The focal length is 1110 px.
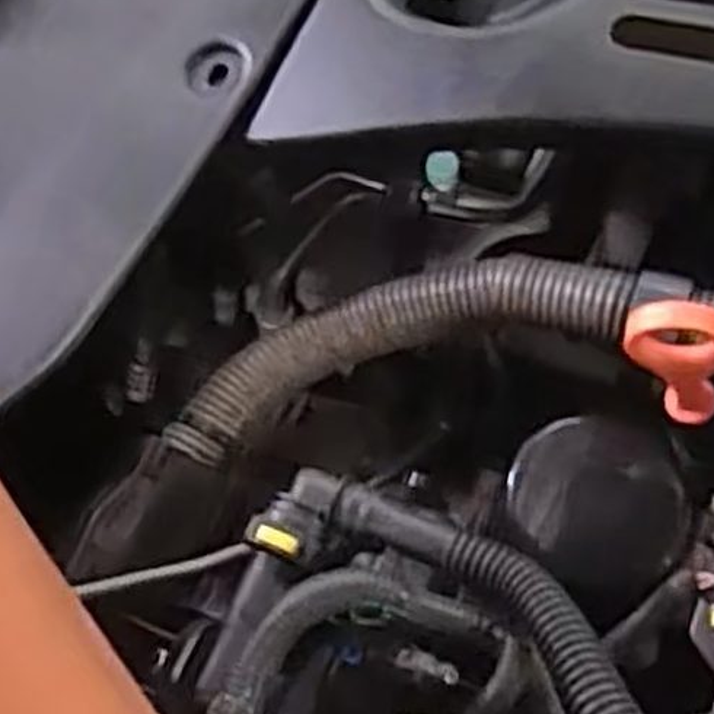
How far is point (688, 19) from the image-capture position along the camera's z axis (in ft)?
1.373

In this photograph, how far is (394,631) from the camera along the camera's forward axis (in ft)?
1.283

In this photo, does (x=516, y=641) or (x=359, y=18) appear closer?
(x=516, y=641)

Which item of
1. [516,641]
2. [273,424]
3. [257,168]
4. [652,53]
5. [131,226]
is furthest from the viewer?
[257,168]

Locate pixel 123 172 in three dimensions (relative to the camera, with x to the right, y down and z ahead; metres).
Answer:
(-0.100, -0.079, 0.473)

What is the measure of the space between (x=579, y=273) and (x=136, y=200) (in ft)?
0.612

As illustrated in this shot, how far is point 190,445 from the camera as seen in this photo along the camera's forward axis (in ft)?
1.525

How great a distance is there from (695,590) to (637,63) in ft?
0.641

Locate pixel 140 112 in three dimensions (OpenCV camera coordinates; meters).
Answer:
(-0.095, -0.107, 0.487)

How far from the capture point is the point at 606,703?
340 mm

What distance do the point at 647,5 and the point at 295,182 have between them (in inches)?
11.22

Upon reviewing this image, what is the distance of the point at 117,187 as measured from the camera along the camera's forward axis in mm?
472

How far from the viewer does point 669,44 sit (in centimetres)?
41.9

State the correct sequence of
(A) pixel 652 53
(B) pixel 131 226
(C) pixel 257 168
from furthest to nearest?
1. (C) pixel 257 168
2. (B) pixel 131 226
3. (A) pixel 652 53

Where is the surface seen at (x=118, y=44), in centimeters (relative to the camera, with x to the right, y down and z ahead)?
(-10.8, -14.2, 50.3)

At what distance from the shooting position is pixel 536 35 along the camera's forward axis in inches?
17.36

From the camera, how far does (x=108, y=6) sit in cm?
51.1

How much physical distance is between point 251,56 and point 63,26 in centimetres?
9.3

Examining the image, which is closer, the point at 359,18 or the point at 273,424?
the point at 359,18

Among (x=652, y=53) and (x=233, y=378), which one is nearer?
(x=652, y=53)

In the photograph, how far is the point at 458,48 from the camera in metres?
0.455

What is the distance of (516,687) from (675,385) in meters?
0.138

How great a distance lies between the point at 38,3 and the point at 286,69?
126 millimetres
